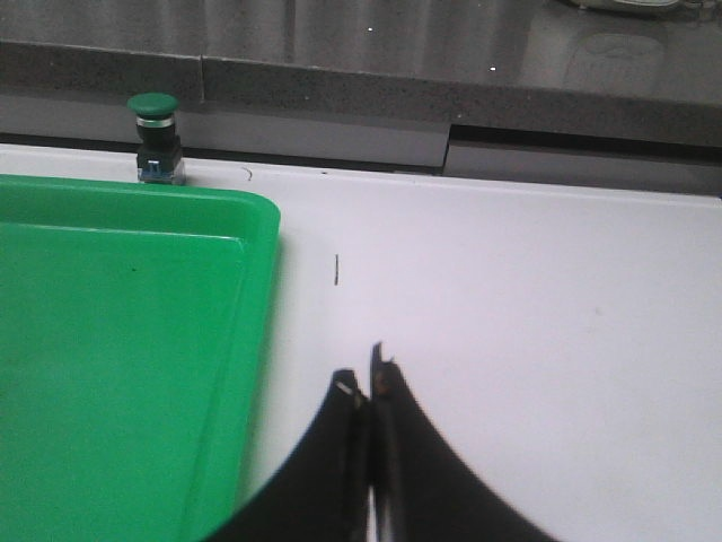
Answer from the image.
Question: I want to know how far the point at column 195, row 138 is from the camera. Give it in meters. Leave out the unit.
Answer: 0.523

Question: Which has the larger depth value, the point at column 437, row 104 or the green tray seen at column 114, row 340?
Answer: point at column 437, row 104

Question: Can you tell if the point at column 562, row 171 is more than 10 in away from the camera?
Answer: Yes

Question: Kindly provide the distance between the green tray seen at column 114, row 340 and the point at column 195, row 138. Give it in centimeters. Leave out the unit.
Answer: 26.1

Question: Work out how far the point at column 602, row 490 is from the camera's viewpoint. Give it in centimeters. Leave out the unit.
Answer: 26.8

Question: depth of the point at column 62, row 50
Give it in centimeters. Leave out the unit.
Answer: 46.0

